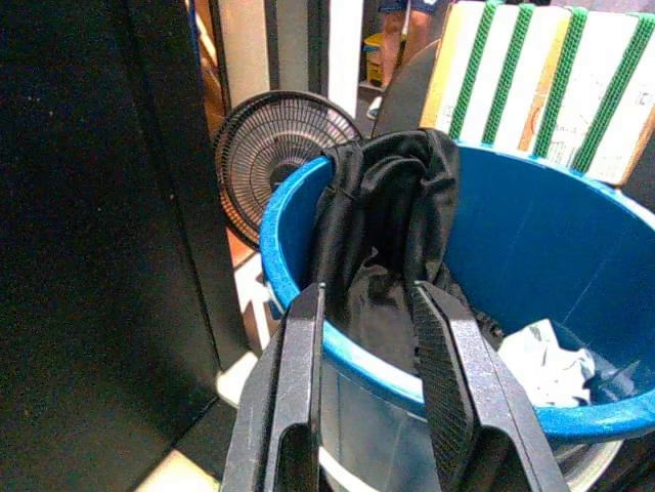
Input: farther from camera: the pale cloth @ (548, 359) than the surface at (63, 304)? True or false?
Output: false
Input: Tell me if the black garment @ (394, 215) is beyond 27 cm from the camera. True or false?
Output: true
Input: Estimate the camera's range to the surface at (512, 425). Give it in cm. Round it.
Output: around 7 cm
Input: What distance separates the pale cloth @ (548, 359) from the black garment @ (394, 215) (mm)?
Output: around 195 mm
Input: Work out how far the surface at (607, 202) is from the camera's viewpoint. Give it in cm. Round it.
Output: around 35 cm
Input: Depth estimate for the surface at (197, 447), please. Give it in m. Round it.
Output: around 0.81 m
